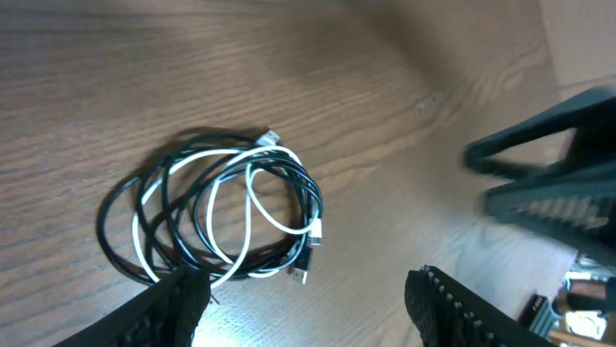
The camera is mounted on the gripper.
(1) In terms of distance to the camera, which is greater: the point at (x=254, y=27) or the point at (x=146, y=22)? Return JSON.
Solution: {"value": "point at (x=254, y=27)"}
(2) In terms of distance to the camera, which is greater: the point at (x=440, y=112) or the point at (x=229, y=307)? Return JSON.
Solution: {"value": "point at (x=440, y=112)"}
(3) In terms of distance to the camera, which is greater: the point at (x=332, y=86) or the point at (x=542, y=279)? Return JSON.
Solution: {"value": "point at (x=542, y=279)"}
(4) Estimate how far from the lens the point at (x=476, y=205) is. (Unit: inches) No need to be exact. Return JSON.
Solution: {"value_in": 20}
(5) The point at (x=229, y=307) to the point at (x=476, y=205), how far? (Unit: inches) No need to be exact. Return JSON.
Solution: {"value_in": 16}
